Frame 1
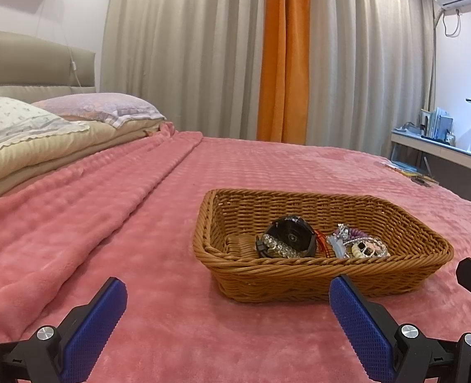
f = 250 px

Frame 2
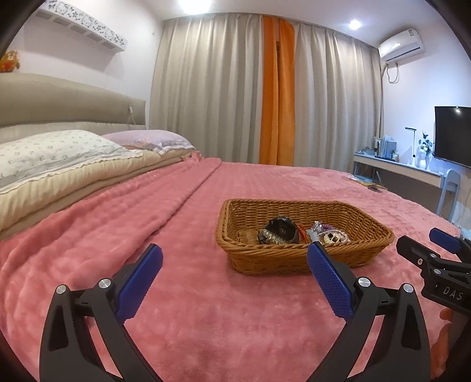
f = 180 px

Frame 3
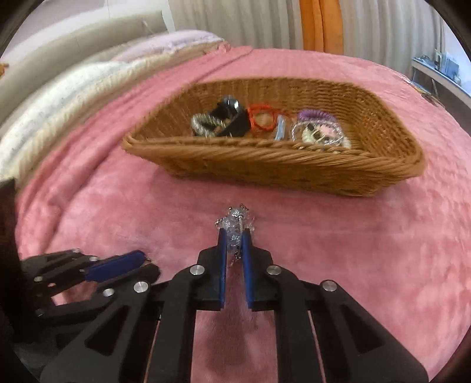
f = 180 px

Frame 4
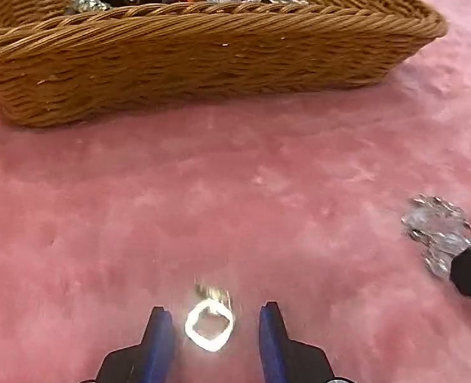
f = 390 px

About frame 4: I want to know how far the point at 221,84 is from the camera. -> about 0.19m
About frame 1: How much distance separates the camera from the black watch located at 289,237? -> about 0.27m
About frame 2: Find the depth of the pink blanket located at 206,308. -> about 0.17m
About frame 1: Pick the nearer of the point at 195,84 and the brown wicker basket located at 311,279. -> the brown wicker basket located at 311,279
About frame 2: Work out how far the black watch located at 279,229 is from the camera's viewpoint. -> about 0.29m
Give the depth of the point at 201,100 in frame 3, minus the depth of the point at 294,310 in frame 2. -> 0.10m
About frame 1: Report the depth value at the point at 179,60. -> about 1.82m
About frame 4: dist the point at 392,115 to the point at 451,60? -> about 0.18m
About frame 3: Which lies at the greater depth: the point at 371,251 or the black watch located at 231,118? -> the black watch located at 231,118
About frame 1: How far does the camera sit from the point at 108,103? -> about 0.79m
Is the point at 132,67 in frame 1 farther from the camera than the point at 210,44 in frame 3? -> yes
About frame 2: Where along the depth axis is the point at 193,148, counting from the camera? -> about 1.40m
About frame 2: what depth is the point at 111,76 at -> about 1.07m
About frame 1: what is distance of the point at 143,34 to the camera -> about 1.76m
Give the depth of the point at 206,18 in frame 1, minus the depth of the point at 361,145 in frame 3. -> 1.56m
